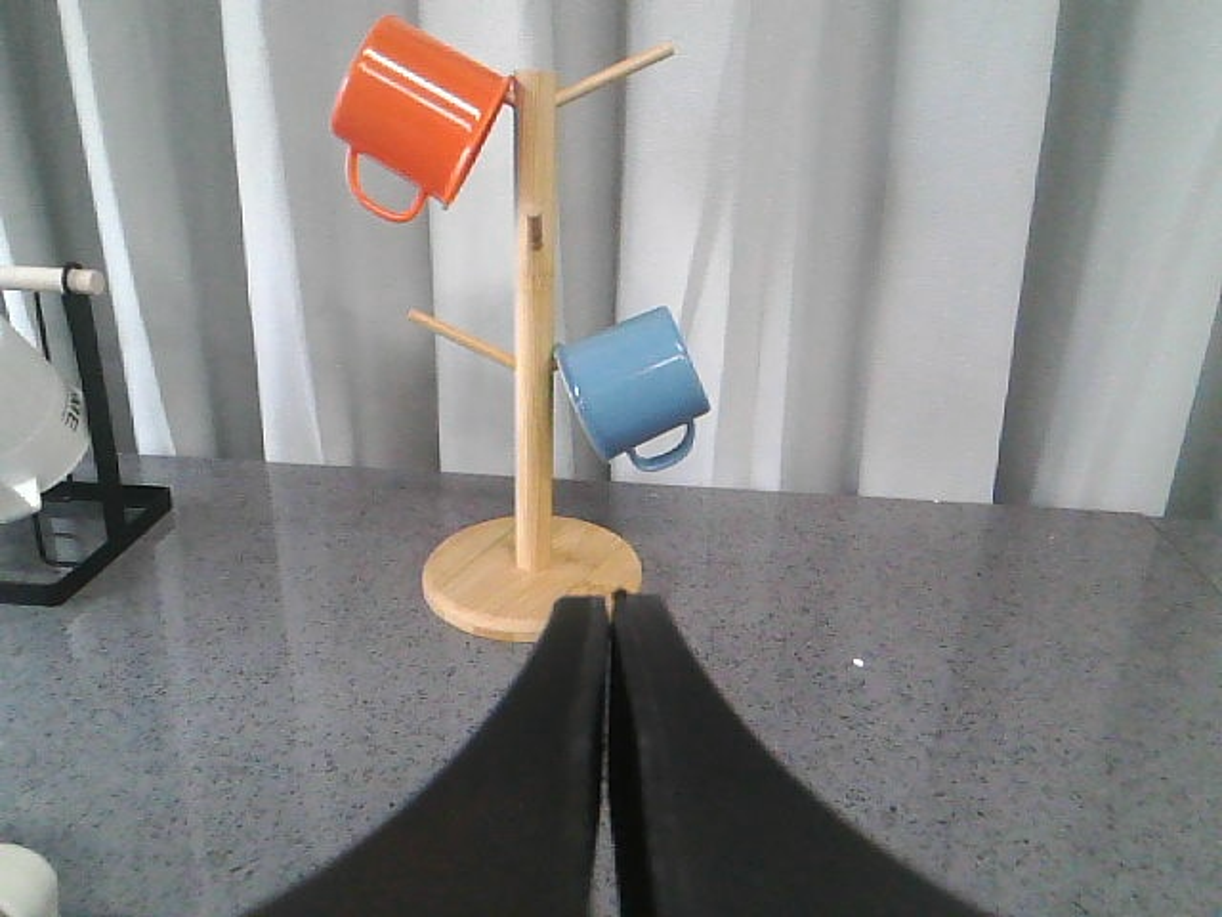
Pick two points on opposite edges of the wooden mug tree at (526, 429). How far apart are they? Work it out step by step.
Real size ≈ 29.1 cm
Edge pixels: (514, 638), (548, 72)
Size in pixels = √((548 − 514)² + (638 − 72)²) = 567 px
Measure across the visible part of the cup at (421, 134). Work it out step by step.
Real size ≈ 6.7 cm
Edge pixels: (340, 92), (472, 160)
Size in pixels = √((472 − 340)² + (160 − 92)²) = 148 px
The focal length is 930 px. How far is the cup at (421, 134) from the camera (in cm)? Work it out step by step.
Distance from the camera = focal length × real size / size in pixels = 930 × 6.7 / 148 = 42.1 cm
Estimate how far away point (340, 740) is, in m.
0.43
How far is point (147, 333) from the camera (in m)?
0.69
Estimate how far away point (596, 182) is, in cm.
64.3
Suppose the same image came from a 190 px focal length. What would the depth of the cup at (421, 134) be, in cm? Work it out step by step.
Distance from the camera = focal length × real size / size in pixels = 190 × 6.7 / 148 = 8.6 cm
